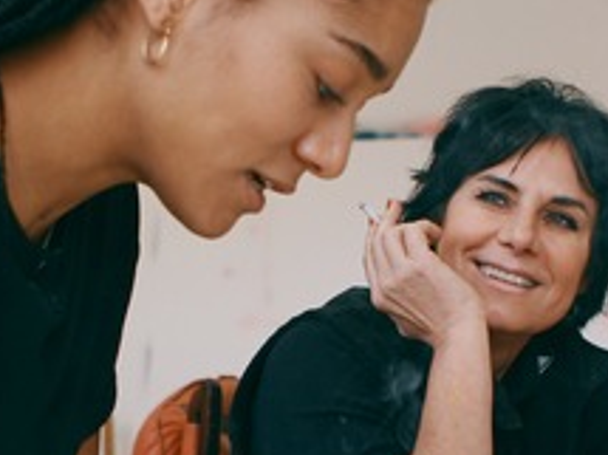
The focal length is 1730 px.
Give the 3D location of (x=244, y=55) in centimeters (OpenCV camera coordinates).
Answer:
(-4, -12, 122)

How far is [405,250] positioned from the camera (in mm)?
2177

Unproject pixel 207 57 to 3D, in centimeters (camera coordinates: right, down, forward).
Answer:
(-7, -12, 123)

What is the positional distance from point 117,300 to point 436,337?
0.74 meters

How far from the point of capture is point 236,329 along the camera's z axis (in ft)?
17.3

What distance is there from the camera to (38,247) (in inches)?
52.1

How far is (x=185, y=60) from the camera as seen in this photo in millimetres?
1234

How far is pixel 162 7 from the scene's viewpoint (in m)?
1.22

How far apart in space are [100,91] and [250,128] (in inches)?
4.7

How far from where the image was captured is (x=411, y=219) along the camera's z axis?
243cm

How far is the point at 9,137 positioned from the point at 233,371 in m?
4.04

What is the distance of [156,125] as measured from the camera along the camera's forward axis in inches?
49.8

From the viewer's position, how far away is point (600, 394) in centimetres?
239

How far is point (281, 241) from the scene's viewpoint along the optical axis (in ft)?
17.1

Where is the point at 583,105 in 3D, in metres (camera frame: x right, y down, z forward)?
(0.37, -0.16, 2.35)

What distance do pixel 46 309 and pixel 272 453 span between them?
832 mm
